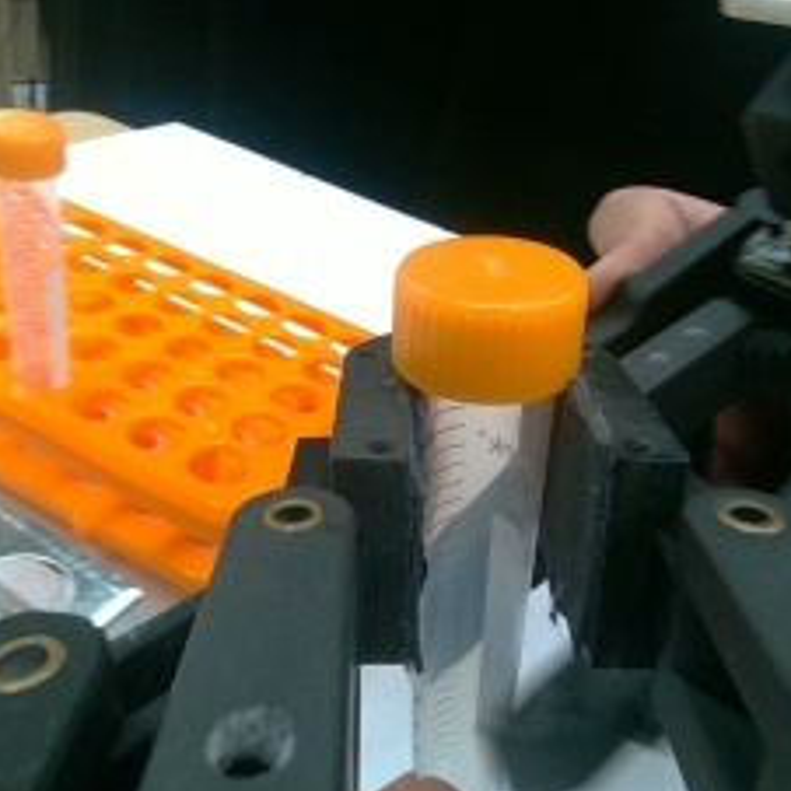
camera proximity the orange rack vs the orange-capped tube at [22, 134] ... the orange-capped tube
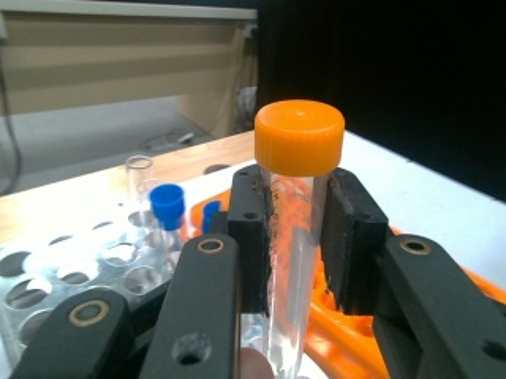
camera proximity the orange-capped tube vs the blue cap at [166, 195] ... the orange-capped tube
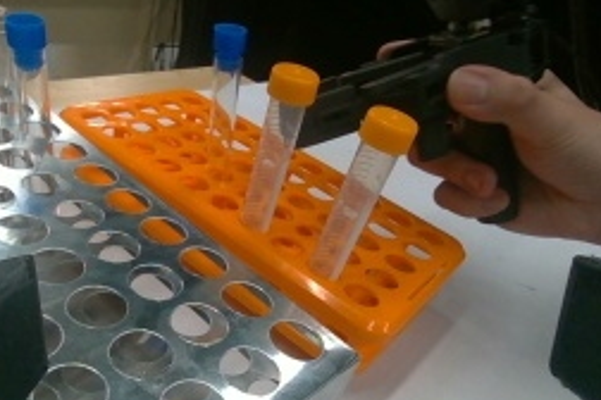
camera proximity the orange-capped tube at [389, 129] vs the orange rack ... the orange-capped tube
